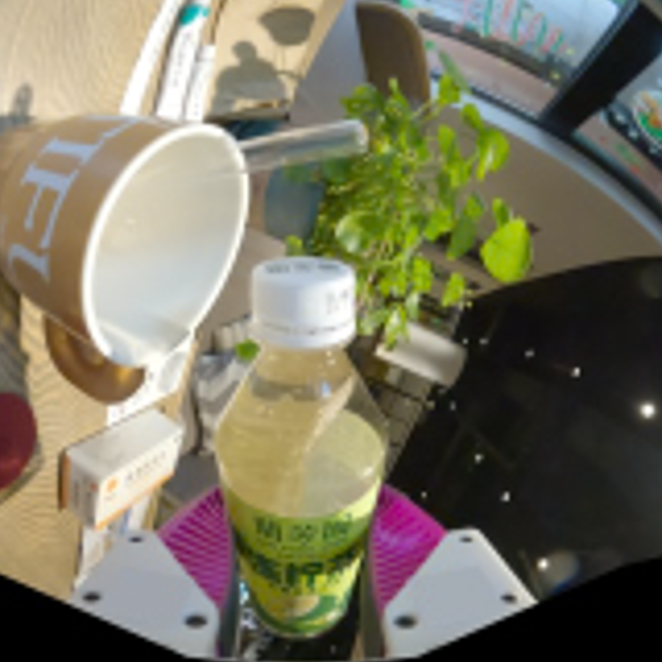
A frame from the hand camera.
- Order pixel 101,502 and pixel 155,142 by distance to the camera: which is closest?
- Pixel 155,142
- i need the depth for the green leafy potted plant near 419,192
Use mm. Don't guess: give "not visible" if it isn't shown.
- Around 294 millimetres
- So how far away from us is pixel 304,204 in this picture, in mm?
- Around 303 millimetres
